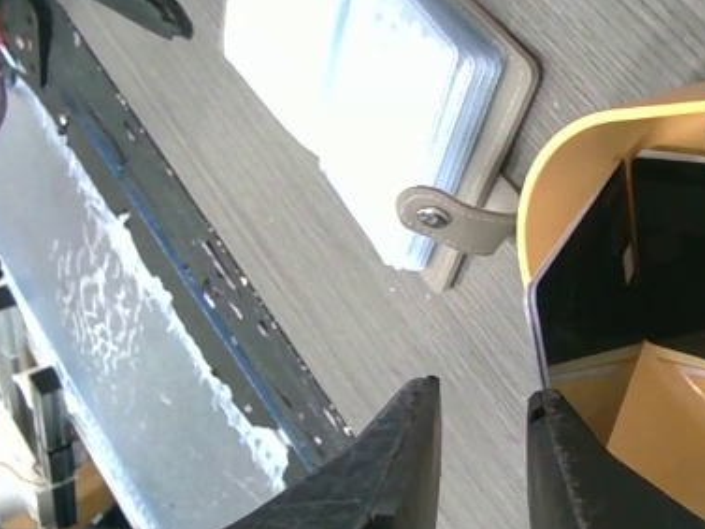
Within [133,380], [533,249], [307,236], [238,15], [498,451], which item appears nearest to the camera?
[533,249]

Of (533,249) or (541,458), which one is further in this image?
(533,249)

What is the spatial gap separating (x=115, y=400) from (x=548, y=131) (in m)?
0.618

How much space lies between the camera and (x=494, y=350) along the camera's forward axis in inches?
11.52

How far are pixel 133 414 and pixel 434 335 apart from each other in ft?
1.582

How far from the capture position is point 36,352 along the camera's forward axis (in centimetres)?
98.0

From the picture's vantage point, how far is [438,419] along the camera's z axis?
0.441 ft

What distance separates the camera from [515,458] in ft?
1.001

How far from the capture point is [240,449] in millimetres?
544

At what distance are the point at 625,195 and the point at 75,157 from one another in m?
0.478

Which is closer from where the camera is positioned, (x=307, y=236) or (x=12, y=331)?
(x=307, y=236)

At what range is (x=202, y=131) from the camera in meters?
0.436

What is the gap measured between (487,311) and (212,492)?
1.330 feet

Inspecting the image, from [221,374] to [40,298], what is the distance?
0.404m

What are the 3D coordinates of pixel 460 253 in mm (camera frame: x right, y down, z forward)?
(39, -4, 285)

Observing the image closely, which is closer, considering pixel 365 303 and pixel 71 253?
pixel 365 303

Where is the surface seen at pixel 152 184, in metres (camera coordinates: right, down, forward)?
(-0.117, -0.048, 0.520)

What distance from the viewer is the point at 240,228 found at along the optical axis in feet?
1.432

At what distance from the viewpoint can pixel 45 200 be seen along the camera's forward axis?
2.344 ft

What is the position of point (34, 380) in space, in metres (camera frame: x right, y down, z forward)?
(-0.339, 0.128, 0.948)

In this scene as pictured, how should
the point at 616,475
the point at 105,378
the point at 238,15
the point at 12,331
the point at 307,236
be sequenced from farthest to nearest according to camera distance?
the point at 12,331
the point at 105,378
the point at 307,236
the point at 238,15
the point at 616,475

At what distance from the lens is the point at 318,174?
0.354 m

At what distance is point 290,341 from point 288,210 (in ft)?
0.270
